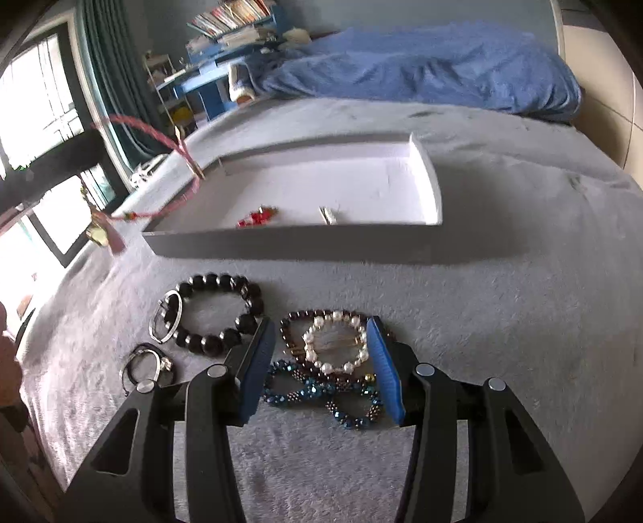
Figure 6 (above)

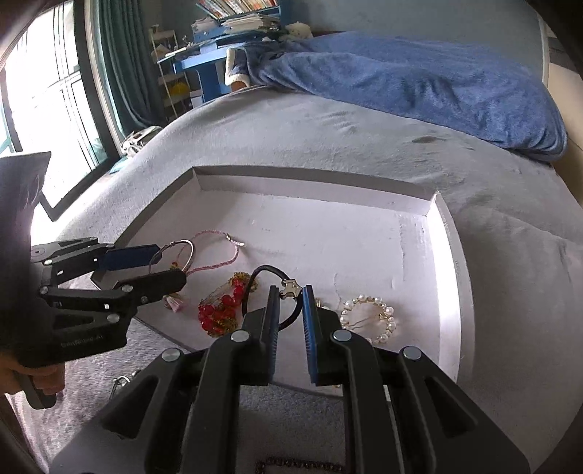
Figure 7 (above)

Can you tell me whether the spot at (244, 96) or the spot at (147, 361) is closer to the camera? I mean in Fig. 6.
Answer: spot at (147, 361)
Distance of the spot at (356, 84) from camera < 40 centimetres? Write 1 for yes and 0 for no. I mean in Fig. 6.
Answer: 0
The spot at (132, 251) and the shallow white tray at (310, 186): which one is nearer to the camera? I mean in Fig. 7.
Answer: spot at (132, 251)
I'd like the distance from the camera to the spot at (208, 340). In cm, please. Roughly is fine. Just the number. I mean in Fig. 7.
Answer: 14
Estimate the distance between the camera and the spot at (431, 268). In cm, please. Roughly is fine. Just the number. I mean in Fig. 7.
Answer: 16
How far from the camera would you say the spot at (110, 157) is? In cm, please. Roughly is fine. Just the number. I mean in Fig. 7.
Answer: 142
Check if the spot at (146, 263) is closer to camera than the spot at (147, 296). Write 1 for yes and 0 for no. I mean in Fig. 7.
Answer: 0
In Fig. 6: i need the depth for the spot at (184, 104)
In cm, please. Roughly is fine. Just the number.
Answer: 160
